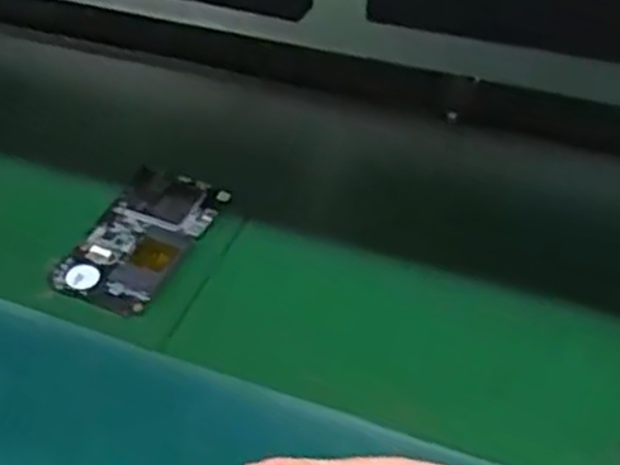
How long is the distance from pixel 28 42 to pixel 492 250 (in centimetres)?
41.2

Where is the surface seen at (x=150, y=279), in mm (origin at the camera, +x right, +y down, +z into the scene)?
(-96, 28, 540)

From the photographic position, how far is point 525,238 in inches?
28.64

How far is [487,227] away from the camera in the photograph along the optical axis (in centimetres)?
72.7

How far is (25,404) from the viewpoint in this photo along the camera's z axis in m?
0.458

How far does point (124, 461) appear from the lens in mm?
435

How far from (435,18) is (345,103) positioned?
0.485 ft

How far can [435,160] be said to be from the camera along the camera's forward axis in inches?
28.49

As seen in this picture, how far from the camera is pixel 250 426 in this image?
439mm

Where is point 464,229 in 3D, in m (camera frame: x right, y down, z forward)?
(0.115, -0.001, 0.726)

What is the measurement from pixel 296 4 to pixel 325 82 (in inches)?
3.76

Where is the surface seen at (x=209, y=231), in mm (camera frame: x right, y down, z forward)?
(-64, -1, 576)

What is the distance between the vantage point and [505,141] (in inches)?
28.65

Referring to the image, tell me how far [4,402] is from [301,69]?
404 millimetres

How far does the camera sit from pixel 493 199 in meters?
0.727

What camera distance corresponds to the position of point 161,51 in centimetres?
77.0
